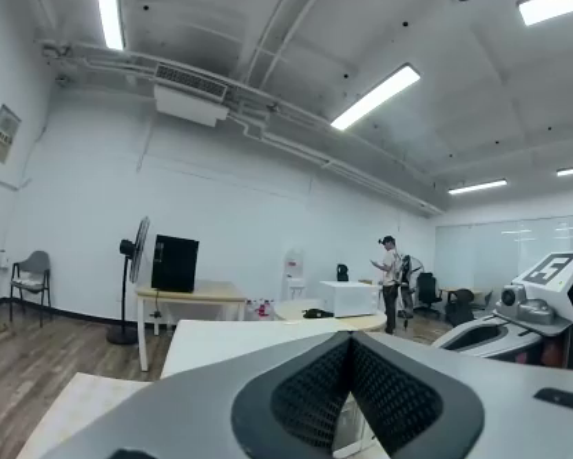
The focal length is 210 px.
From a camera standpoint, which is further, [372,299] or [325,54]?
[325,54]

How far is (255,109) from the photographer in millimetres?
2667

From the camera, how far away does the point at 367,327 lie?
1.322m

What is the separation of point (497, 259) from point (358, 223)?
10.507 feet

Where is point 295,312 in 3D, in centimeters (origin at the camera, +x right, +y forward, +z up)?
(5.5, 170.2, -69.1)

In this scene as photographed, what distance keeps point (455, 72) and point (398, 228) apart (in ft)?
10.750

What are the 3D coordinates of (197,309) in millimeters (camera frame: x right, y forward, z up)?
(-1277, 2879, -1097)

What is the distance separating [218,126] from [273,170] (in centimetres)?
109.9

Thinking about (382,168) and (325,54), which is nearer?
(325,54)

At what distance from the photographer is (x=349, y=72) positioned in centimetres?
231.1

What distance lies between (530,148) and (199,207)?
18.336 ft

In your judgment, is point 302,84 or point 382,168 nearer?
point 302,84

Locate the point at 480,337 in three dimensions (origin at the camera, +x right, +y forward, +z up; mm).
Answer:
(190, 140, -117)

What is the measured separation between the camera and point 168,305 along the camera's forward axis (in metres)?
2.725

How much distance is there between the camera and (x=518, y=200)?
2.618 meters

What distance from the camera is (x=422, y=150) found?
3.626 meters

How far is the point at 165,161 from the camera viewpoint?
2843 mm

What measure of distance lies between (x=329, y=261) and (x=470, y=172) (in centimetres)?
394.0

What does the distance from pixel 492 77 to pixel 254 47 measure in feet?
9.877

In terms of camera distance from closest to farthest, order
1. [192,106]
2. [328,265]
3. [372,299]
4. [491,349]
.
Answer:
1. [491,349]
2. [372,299]
3. [192,106]
4. [328,265]

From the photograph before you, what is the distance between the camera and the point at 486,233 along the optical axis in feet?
10.588

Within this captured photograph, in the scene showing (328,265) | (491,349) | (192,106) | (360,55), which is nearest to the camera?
(491,349)

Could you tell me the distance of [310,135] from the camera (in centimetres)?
340.0
